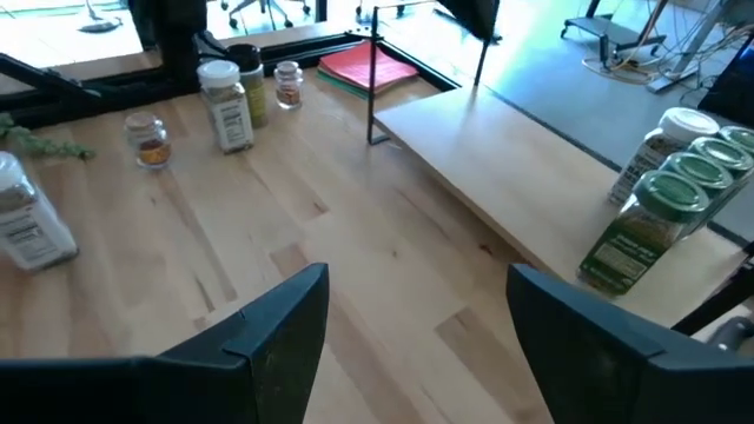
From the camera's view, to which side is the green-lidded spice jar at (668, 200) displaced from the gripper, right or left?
Right
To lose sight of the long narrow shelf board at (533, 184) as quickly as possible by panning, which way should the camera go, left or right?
Left
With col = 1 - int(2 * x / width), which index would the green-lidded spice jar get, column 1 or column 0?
Column 0
